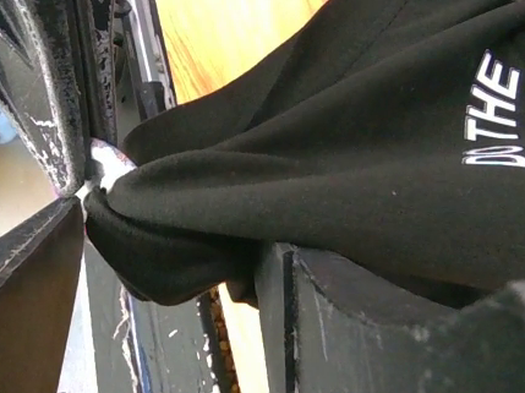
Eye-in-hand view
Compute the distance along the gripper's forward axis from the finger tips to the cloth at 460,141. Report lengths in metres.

0.005

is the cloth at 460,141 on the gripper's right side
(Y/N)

Y

